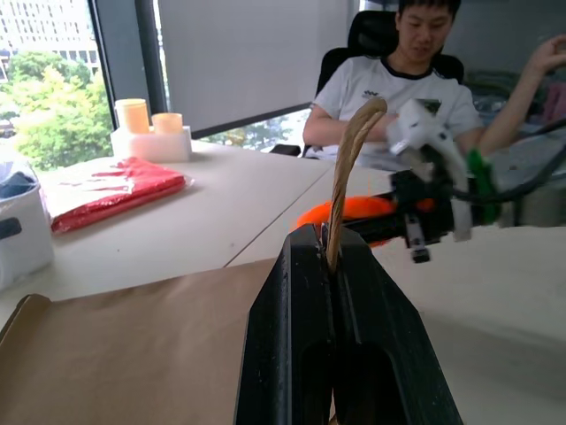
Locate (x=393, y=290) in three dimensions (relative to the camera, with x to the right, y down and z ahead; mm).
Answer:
(21, 15, 67)

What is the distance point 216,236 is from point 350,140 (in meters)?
0.38

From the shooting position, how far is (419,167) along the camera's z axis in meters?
0.27

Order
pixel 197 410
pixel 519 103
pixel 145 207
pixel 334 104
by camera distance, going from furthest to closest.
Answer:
pixel 334 104
pixel 519 103
pixel 145 207
pixel 197 410

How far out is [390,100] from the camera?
1.04m

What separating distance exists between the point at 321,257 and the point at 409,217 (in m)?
0.22

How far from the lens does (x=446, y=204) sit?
0.27 metres

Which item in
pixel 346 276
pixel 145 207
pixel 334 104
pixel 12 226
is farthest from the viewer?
pixel 334 104

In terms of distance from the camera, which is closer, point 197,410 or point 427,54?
point 197,410

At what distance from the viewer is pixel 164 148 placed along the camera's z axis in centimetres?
67.6

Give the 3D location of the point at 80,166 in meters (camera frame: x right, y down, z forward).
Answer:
(-0.341, -0.079, 0.582)

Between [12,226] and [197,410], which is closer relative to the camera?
[197,410]

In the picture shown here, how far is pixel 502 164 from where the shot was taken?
25.9 cm

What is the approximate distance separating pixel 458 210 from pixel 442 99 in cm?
90.3

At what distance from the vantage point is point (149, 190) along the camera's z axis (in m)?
0.52

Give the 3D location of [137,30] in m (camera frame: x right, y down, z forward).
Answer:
(-0.400, -0.503, 0.949)

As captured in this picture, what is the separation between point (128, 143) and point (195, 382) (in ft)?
1.75

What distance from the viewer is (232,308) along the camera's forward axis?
31.9cm

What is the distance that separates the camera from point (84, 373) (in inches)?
9.86

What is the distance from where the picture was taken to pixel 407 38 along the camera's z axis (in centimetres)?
96.5

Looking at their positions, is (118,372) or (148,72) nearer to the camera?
(118,372)

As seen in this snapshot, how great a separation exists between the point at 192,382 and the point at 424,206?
216 millimetres

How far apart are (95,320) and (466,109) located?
1072mm
